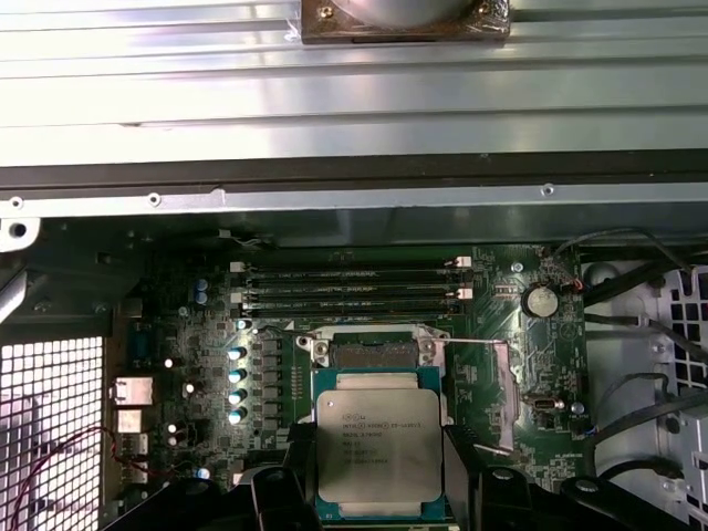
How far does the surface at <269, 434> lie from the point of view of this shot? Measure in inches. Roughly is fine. 11 inches.
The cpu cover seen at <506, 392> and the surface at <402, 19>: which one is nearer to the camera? The cpu cover seen at <506, 392>.
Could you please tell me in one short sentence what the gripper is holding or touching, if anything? The black gripper appears to be holding a square, silver-topped processor chip.
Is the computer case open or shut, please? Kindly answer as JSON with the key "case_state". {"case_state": "open"}
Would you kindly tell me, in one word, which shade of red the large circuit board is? Green
